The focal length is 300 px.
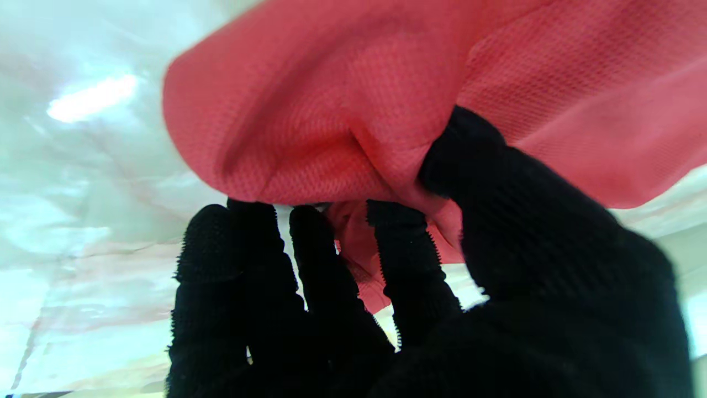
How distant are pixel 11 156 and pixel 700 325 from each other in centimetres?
63.5

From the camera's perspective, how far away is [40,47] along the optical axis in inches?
2.83

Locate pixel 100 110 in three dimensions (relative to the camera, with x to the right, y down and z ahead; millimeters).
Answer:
(-76, -26, 88)

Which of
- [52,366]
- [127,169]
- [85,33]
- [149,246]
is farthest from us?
[52,366]

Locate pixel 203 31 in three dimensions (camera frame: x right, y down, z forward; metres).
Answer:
(-0.039, -0.043, 0.077)

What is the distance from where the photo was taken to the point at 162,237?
0.147m

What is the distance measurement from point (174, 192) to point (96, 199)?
0.091 feet

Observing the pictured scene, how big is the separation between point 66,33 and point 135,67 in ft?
0.048

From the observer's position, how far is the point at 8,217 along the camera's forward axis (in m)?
0.114

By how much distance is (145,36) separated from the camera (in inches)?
2.96

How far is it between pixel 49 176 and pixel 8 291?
111 mm

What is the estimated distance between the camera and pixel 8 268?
0.141m

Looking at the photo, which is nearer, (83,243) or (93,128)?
(93,128)

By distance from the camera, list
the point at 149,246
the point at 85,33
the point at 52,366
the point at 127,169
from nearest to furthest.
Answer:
the point at 85,33 → the point at 127,169 → the point at 149,246 → the point at 52,366

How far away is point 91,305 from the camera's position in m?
0.191

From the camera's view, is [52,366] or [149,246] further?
[52,366]

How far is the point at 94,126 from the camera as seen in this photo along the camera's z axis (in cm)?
9.2

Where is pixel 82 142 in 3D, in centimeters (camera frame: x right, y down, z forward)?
(-8.8, -1.8, 9.5)

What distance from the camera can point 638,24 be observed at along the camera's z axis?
88 mm

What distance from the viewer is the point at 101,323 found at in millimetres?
219

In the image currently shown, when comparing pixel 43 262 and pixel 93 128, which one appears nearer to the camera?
pixel 93 128

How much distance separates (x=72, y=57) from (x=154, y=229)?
8.6cm

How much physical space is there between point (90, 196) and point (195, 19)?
0.283 feet
